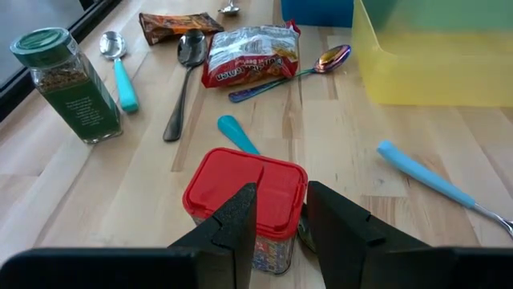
**Question:** Is the red-lidded jar at column 228, row 176 within a radius of 2.2 centimeters around the gripper fingertips? Reply YES or NO.
**Answer:** NO.

